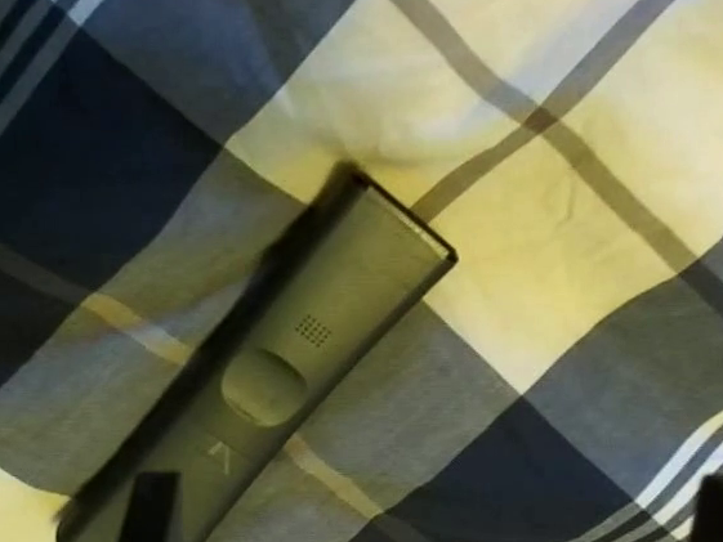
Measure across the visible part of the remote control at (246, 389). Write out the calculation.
Real size: about 4.6 cm
Endpoints: (200, 348), (293, 431)
Size in the image = sqrt((293 - 200)^2 + (431 - 348)^2) = 125 px
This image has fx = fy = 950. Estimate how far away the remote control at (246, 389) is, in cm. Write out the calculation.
Distance = focal length * real size / size in the image = 950 * 4.6 / 125 = 35.0 cm
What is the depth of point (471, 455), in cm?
36.5
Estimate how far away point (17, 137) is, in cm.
32.3
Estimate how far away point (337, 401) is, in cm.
35.9
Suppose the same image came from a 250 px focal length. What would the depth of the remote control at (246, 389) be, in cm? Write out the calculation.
Distance = focal length * real size / size in the image = 250 * 4.6 / 125 = 9.2 cm
